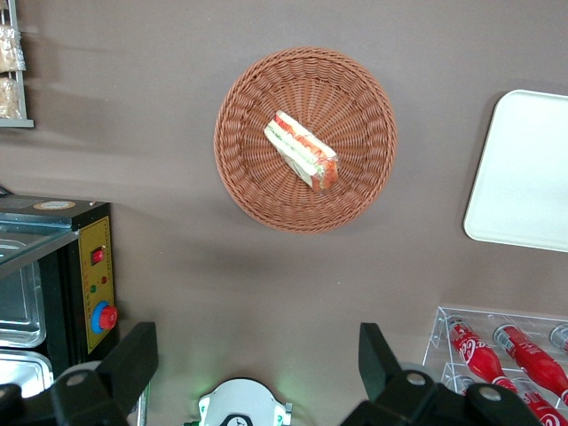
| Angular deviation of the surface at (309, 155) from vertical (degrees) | 45 deg |
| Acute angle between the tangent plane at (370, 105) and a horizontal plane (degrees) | 59 deg |
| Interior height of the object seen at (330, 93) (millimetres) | 48 mm |
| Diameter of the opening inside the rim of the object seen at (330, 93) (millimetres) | 274 mm |
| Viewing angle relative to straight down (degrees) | 14 deg |
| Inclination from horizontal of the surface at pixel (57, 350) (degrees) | 12 deg |
